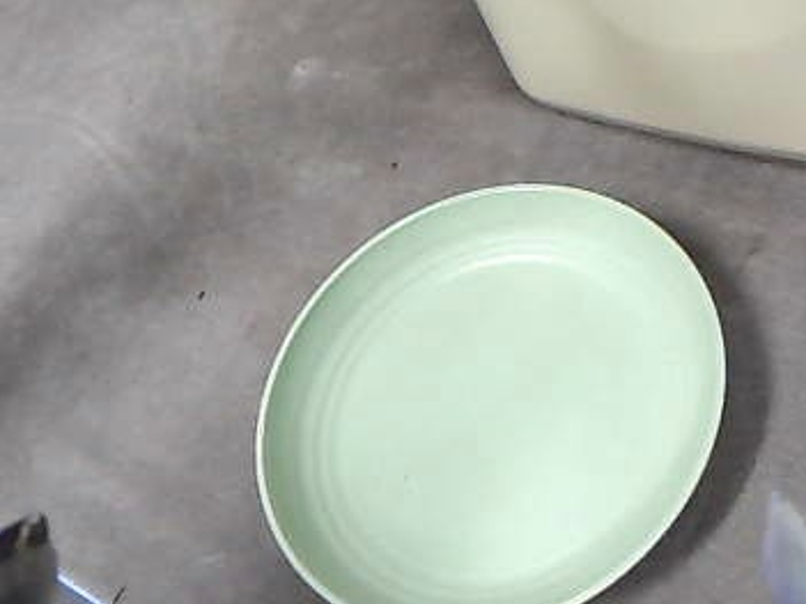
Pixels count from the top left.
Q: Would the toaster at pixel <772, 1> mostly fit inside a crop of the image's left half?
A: no
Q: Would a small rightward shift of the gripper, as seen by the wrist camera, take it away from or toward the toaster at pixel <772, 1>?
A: toward
